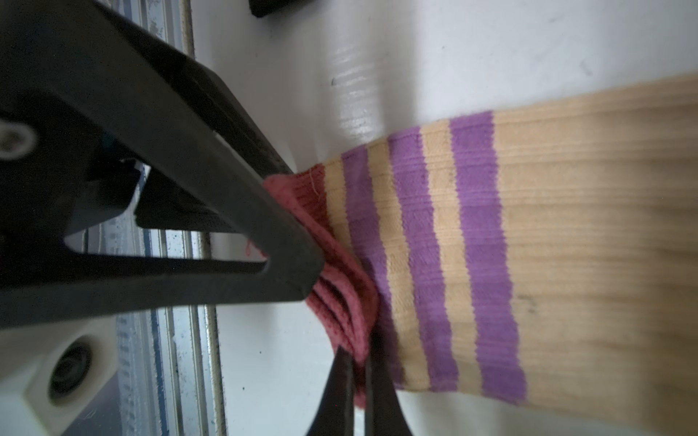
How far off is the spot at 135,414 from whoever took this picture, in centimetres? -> The spot at 135,414 sits about 20.2 centimetres away.
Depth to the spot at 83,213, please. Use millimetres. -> It's 83 millimetres away.
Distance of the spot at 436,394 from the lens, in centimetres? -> 9.9 centimetres from the camera.
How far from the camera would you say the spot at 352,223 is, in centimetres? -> Estimated at 9.3 centimetres.
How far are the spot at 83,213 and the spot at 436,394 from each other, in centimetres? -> About 14.3 centimetres.
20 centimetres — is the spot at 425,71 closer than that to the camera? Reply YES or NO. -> YES
